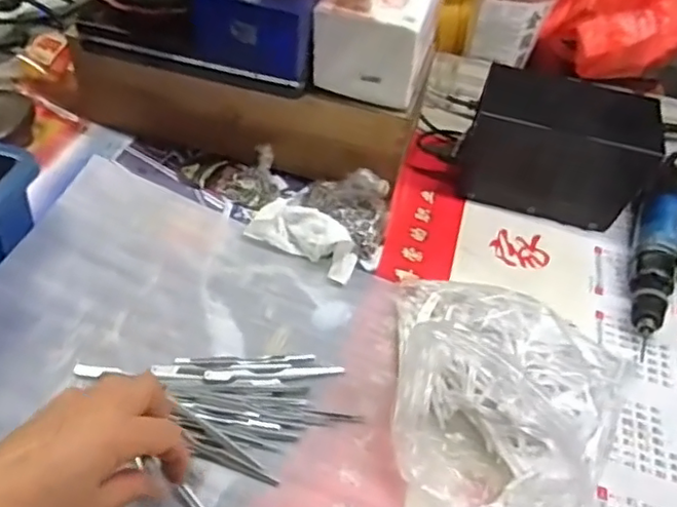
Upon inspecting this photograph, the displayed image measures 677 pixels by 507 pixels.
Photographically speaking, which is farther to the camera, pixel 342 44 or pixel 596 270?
pixel 596 270

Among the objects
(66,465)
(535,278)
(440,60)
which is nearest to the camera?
(66,465)

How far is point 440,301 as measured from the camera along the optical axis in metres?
0.487

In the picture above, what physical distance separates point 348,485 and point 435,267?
226 millimetres

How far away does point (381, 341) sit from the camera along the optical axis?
19.79 inches

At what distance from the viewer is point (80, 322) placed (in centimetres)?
48.6

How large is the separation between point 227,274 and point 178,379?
0.362ft

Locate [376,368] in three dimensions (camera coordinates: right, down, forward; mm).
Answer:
(29, 90, 484)

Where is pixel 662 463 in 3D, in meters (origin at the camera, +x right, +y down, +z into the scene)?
(0.235, 0.153, 0.457)

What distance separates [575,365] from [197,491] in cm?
28.2

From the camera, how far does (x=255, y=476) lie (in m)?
0.416

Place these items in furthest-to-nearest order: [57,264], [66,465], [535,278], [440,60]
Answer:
[440,60] → [535,278] → [57,264] → [66,465]

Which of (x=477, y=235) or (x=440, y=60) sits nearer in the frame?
(x=477, y=235)

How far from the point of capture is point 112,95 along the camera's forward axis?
62.8 cm

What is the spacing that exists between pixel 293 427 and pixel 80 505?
6.56 inches

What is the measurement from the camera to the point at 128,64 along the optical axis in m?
0.589

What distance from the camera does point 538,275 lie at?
1.890 ft

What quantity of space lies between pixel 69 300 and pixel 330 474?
0.828ft

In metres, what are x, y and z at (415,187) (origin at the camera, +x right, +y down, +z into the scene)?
(0.079, -0.068, 0.641)

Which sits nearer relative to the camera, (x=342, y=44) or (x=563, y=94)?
(x=342, y=44)

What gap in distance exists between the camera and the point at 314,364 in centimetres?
47.6

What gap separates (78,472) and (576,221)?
502mm

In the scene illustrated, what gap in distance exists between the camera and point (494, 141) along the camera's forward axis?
61.0cm
